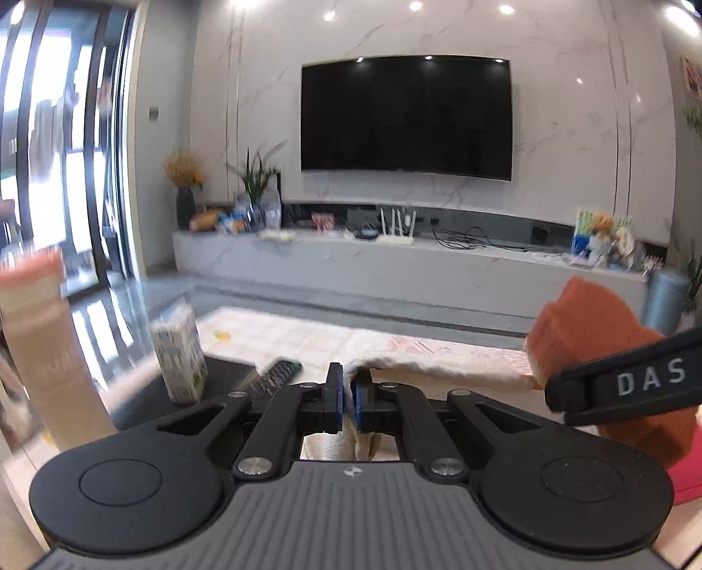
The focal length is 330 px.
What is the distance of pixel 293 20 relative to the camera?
160.0 centimetres

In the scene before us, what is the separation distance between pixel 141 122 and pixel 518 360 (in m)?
2.614

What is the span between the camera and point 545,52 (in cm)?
122.9

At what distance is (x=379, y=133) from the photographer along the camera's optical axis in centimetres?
164.1

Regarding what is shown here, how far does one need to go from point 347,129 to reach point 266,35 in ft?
3.373

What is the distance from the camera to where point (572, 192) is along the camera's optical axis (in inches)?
58.34

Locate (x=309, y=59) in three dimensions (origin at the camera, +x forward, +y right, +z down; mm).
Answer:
(1680, -276, -1477)

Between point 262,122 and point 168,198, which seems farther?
point 168,198

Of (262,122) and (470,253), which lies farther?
(262,122)

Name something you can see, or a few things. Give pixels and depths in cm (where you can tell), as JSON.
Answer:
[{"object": "white fluffy cloth", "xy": [438, 368]}, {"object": "long TV console", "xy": [395, 267], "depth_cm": 172.6}, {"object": "tall beige container", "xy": [44, 350]}, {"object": "remote", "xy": [274, 376], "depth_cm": 43.0}, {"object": "milk carton", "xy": [180, 355], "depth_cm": 34.5}]

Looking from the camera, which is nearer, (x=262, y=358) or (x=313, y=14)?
(x=262, y=358)

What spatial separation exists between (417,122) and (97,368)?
6.493 feet

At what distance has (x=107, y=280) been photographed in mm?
1988

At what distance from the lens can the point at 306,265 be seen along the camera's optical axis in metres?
1.890

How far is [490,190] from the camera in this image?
165.3 cm

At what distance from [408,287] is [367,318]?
308 millimetres

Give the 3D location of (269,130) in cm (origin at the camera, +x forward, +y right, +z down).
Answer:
(192.7, -55.2, -107.3)

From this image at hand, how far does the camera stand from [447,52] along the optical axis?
1429 millimetres
